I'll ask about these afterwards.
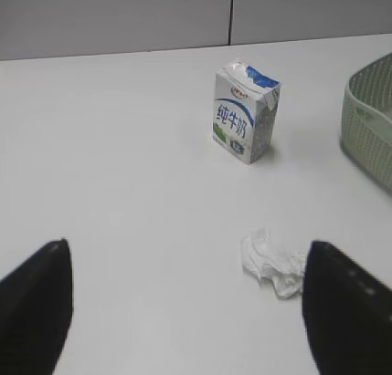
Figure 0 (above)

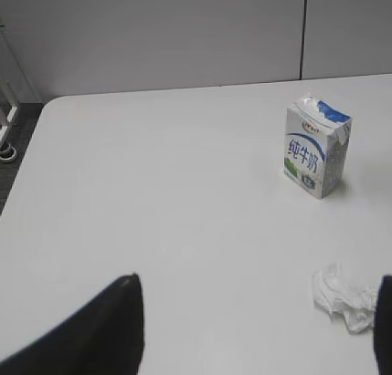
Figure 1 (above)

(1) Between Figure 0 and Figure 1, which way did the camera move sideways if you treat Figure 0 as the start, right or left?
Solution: Left.
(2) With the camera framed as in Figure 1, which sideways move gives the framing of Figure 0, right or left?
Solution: Right.
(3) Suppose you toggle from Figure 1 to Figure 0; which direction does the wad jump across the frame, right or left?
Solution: Left.
